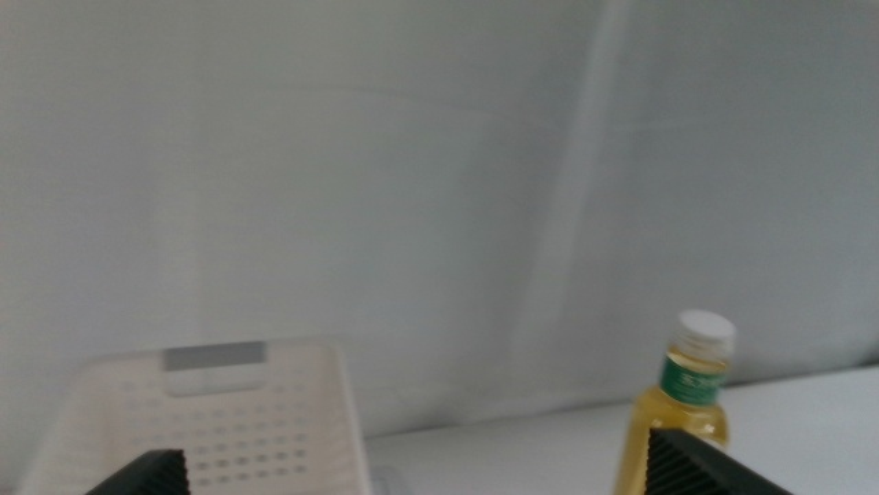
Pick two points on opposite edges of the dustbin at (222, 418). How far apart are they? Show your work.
Real size: about 18.9 cm
Endpoints: (56, 418), (356, 418)
Size in the image = 356 - 56 = 300 px
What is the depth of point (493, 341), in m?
0.591
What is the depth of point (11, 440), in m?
0.499
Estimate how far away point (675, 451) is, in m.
0.103
